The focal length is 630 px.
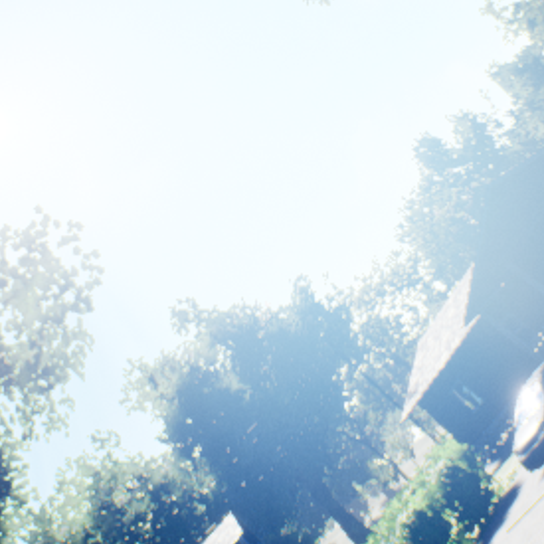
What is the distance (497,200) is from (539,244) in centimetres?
600

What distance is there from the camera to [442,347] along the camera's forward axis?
3443 cm

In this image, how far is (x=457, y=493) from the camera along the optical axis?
2279 centimetres

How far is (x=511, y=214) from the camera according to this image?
78.6 ft

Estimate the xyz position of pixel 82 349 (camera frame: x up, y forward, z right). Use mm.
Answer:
(-2214, 21381, -6059)

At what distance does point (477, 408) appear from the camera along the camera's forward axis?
33.9m

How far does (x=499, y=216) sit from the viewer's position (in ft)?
79.6

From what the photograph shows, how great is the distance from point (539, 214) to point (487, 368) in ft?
38.2

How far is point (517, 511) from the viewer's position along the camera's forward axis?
19.1 meters

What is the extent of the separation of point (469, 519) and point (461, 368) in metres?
12.0

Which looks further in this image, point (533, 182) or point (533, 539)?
point (533, 182)

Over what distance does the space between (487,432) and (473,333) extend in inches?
210

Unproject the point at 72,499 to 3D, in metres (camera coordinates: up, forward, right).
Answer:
(-24.66, 79.19, -22.57)

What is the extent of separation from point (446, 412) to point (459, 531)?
14.1 metres

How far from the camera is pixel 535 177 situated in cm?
2285

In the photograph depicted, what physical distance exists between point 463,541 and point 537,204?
1148 centimetres

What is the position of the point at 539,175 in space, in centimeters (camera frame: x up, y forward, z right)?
(370, 2275, 986)

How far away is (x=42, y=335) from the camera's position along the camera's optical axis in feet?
62.6

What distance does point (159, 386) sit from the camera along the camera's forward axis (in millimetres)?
81562
